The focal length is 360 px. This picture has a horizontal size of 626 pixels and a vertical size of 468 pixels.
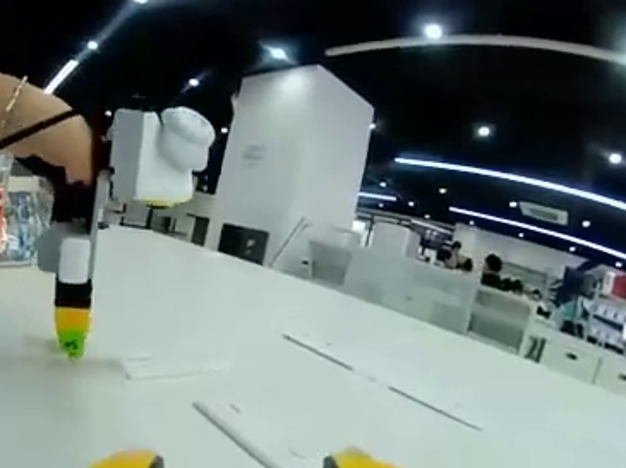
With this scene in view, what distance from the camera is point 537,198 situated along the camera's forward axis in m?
4.989

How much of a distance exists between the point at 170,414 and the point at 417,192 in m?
5.654

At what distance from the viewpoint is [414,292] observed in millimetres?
1183

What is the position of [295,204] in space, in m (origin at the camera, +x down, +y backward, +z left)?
(-0.243, -3.024, 0.139)

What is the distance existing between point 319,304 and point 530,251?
602.2cm

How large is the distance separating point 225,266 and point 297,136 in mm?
2135

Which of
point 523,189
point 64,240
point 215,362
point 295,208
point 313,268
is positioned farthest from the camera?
point 523,189

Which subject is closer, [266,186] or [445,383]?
[445,383]

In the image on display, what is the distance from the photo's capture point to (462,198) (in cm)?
563.3

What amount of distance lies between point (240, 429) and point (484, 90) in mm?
3706

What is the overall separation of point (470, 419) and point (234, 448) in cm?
28.2

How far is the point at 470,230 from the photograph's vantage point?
5626mm

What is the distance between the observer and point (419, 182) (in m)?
5.521

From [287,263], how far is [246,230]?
42.4 cm

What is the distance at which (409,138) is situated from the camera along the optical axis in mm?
4557

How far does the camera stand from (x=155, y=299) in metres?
0.513

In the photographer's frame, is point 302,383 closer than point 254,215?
Yes

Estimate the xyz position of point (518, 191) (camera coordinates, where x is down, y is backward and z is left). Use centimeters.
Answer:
(-76.5, -500.7, -325.1)

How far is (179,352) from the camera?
33.3 centimetres

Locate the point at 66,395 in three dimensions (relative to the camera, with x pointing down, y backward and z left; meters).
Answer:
(0.107, -0.185, 0.165)

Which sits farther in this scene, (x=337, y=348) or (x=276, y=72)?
(x=276, y=72)

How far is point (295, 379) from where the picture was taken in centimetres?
35.0

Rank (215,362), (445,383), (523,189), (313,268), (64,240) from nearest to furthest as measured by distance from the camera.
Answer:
(64,240) < (215,362) < (445,383) < (313,268) < (523,189)
